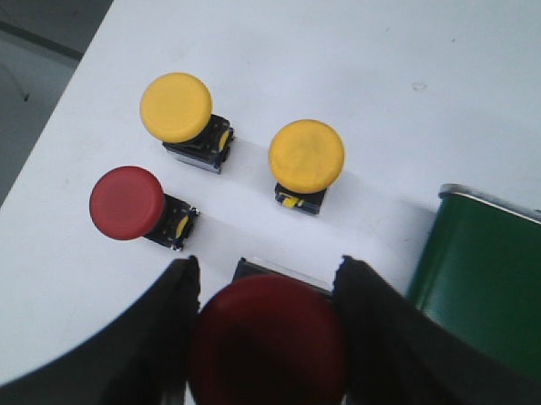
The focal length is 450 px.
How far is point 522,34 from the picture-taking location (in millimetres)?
303

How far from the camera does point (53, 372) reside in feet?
0.23

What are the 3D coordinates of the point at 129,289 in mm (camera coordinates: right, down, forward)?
(-92, 57, 295)

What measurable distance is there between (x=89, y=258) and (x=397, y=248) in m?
0.20

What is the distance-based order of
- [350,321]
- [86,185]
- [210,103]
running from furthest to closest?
[86,185]
[210,103]
[350,321]

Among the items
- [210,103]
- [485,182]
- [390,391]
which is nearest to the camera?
[390,391]

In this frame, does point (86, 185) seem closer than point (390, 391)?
No

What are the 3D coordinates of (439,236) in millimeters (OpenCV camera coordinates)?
(82, 16, 219)

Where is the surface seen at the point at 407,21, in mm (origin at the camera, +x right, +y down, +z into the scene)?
(96, -127, 312)

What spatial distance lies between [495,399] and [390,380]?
1.03 inches

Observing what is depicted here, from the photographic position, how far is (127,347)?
8.0 centimetres

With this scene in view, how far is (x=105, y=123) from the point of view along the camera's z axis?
0.32m

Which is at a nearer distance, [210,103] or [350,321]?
[350,321]

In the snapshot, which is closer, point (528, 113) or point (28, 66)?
point (528, 113)

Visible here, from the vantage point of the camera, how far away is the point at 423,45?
1.011 feet

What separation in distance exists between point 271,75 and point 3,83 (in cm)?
112.4

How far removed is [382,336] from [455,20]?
285 mm

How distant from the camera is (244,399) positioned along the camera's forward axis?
10.8 centimetres

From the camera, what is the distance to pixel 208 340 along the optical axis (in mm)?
112

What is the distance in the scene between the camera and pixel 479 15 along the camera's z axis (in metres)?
0.31

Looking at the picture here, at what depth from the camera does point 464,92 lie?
0.30m

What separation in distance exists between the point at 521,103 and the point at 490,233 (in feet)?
0.42

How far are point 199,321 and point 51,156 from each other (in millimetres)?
252
